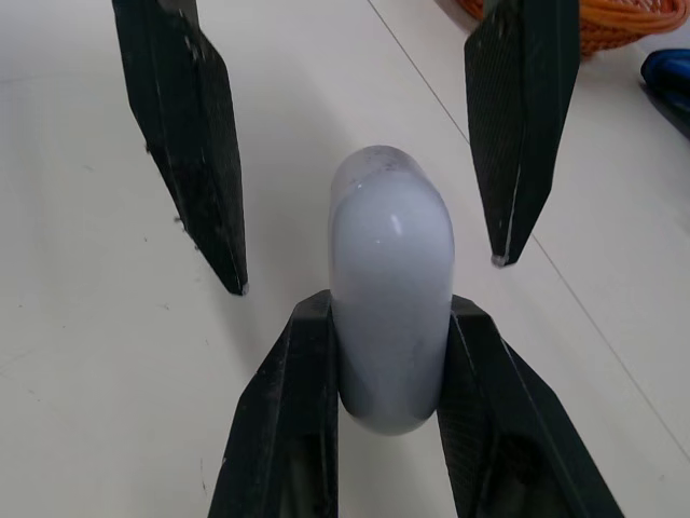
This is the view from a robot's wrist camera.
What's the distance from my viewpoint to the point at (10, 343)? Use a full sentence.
The estimated depth of the point at (10, 343) from the camera is 154 mm.
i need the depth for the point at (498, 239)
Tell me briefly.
The depth of the point at (498, 239) is 89 mm.
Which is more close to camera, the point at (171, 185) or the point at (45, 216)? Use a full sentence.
Looking at the point at (171, 185) and the point at (45, 216), what sits nearer the lens is the point at (171, 185).
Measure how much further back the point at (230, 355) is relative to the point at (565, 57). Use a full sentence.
How much farther the point at (230, 355) is than the point at (565, 57) from the camera: 102 mm.
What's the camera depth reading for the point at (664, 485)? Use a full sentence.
Along the camera's viewing axis, the point at (664, 485) is 206 mm out.
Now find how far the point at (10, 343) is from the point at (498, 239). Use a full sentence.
Measured in 3D, the distance from the point at (498, 239) to the point at (10, 343) is 175 mm.
